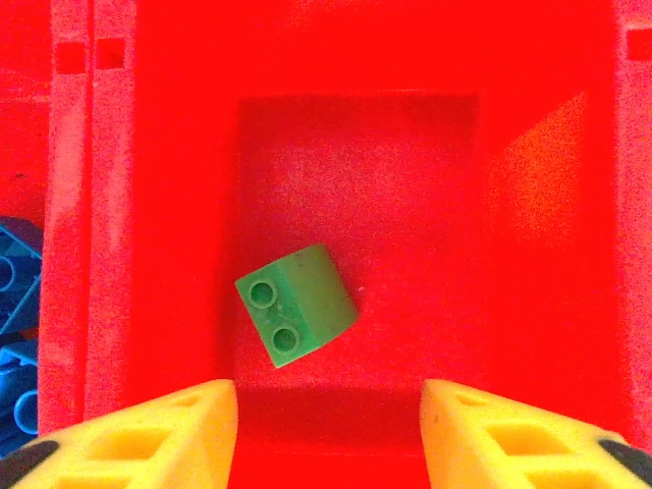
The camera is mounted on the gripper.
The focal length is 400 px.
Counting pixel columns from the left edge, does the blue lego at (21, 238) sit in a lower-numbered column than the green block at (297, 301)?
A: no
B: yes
B
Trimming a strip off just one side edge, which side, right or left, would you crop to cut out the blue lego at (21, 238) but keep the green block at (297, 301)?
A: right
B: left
B
